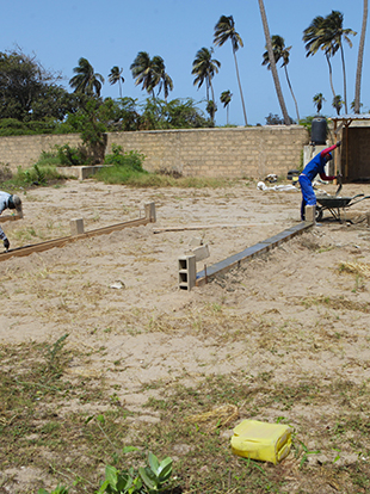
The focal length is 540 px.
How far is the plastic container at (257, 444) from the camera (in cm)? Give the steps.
Opposite edges: (231, 436), (290, 447)
Real span ≈ 32.5 cm
Span in the image = √((290 − 231)² + (447 − 436)²) = 60 px
Depth = focal length × real span ÷ span in the image = 540 × 32.5 ÷ 60 = 292.5 cm
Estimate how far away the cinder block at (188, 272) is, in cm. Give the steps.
Opposite edges: (187, 255), (187, 290)
Real span ≈ 37.5 cm
Span in the image = 290 − 255 = 35 px
Depth = focal length × real span ÷ span in the image = 540 × 37.5 ÷ 35 = 578.6 cm
